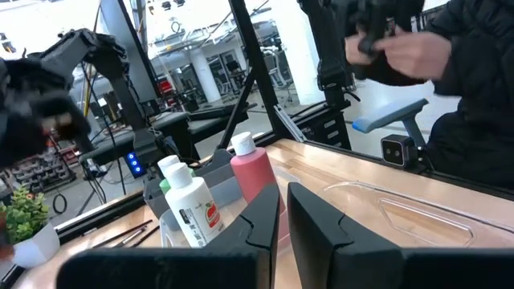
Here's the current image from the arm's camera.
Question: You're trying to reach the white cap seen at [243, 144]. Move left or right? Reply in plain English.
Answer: Should be left.

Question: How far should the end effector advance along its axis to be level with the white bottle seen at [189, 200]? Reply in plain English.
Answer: Roughly 17.7 centimeters ahead of the tips.

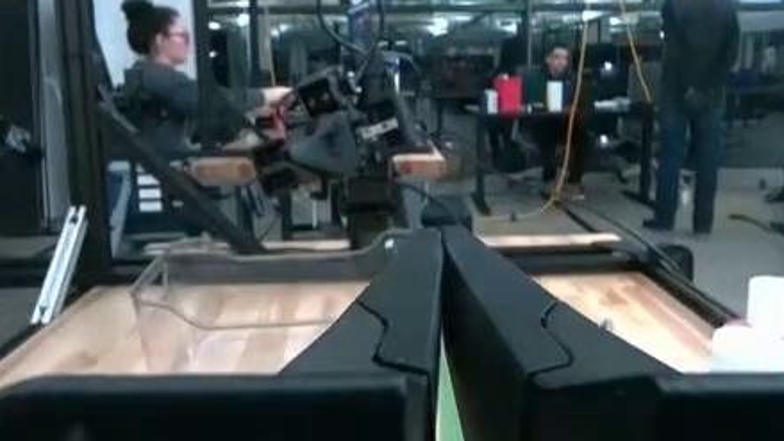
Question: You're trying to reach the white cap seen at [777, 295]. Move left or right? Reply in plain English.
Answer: Should be right.

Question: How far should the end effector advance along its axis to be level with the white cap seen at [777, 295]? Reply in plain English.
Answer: Roughly 15.0 centimeters ahead of the tips.

